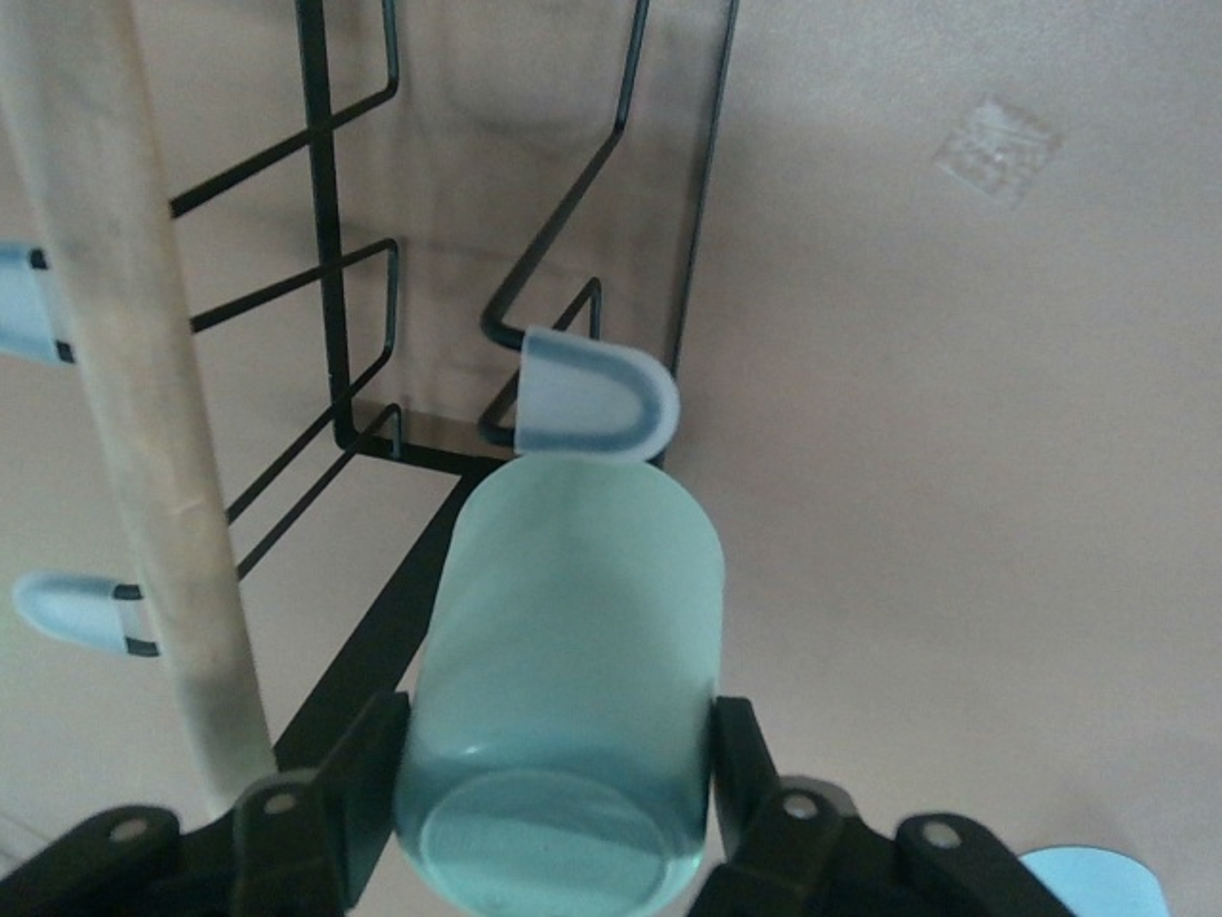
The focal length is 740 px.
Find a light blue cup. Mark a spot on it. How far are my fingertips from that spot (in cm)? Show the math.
Where the fingertips would meet: at (567, 730), depth ≈ 16.4 cm
Light blue cup: at (554, 793), depth ≈ 12.0 cm
Forward = object depth − fingertip depth = 12.0 − 16.4 = -4.4 cm
Right of the fingertips ≈ 0.1 cm
Down from the fingertips ≈ -0.6 cm
Total distance = √(forward² + right² + down²) = √((-4.4)² + 0.1² + (-0.6)²) = 4.4 cm
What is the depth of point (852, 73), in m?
0.213
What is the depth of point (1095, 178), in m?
0.216
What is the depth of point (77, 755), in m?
0.476
